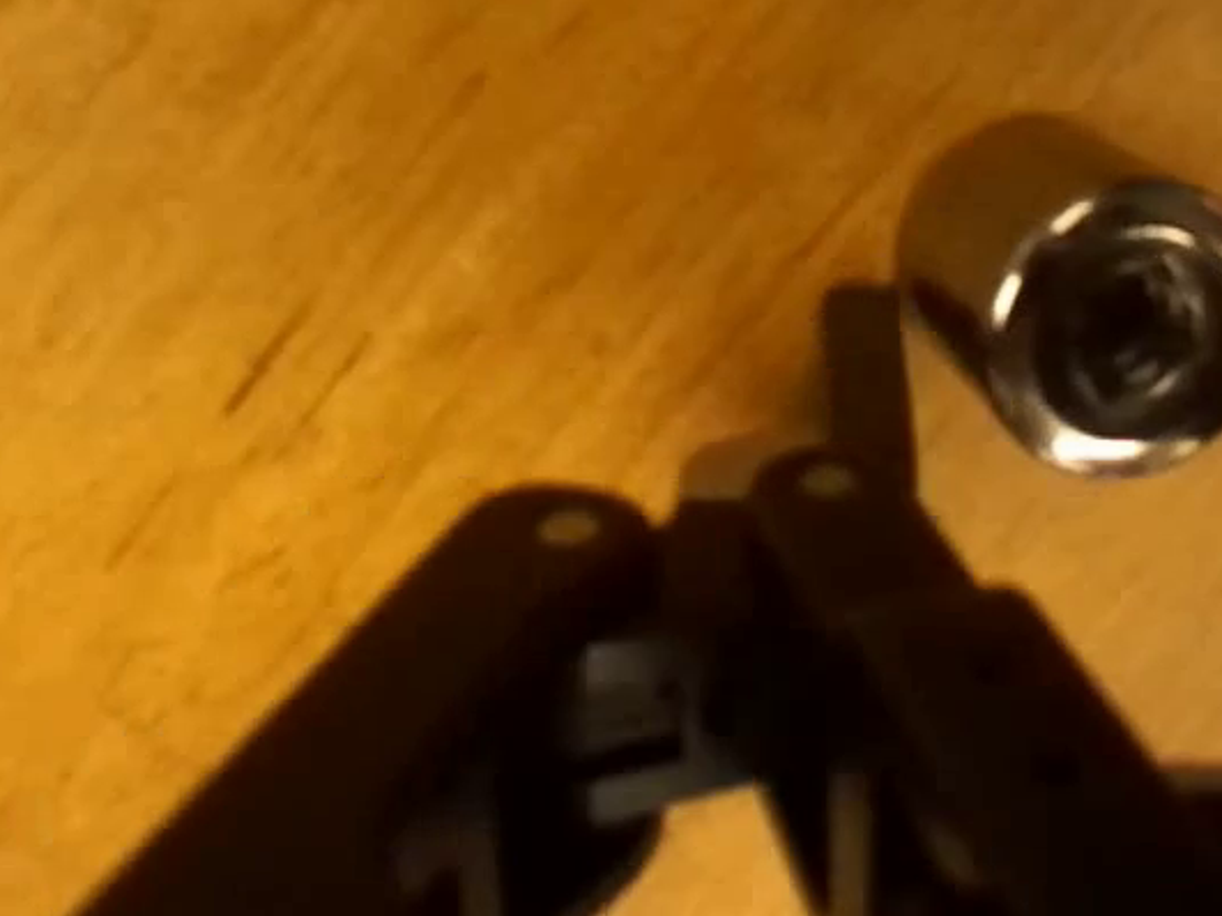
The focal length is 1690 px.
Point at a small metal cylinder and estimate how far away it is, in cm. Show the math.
Position in the image: (1087, 275)
Edges: (973, 135), (1215, 434)
Span in the image = sqrt((1215 - 973)^2 + (434 - 135)^2) = 385 px
Physical span ≈ 3.6 cm
Distance from the camera = focal length * physical span / span in the image = 1690 * 3.6 / 385 = 15.8 cm
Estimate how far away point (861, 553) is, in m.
0.116
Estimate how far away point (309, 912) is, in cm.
8.3
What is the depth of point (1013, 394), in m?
0.151
